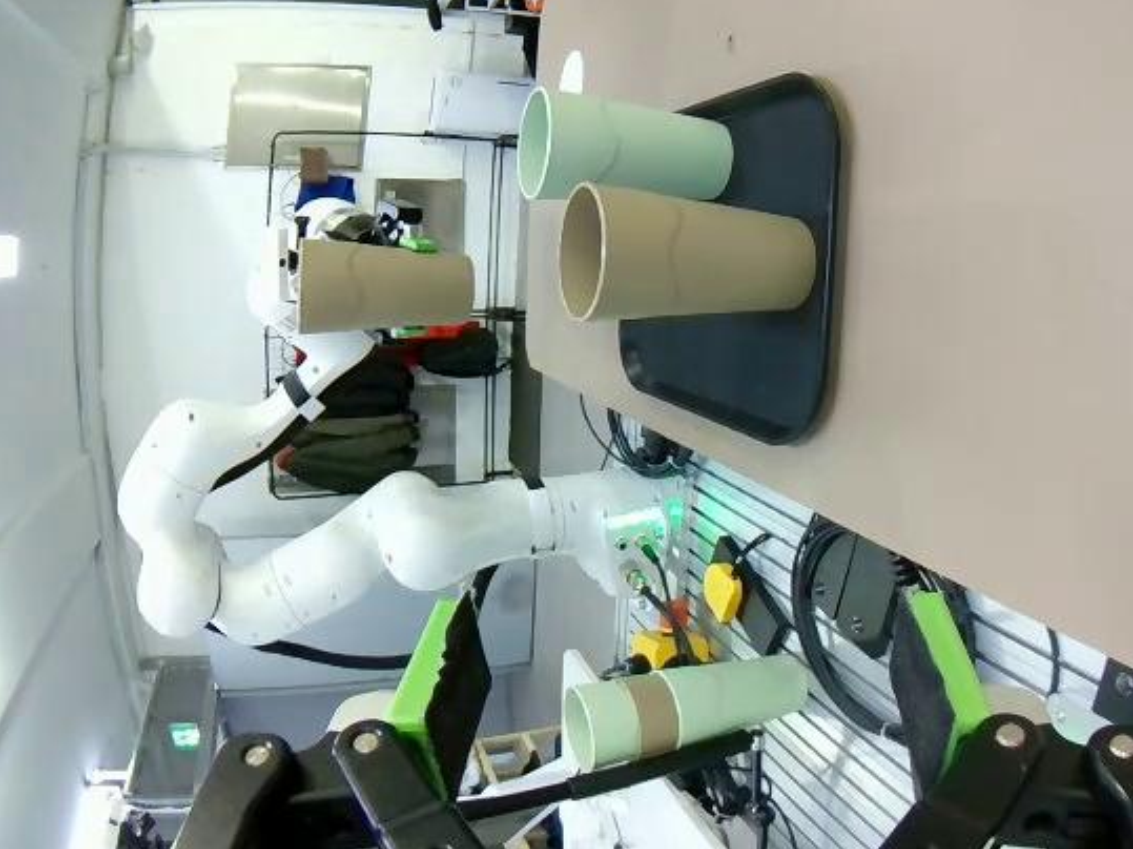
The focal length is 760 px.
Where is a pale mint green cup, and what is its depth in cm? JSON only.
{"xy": [577, 137], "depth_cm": 51.7}
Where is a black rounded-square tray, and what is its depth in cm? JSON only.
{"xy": [751, 370], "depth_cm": 58.1}
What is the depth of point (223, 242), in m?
3.751
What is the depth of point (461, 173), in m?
4.147
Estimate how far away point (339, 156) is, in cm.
390.3
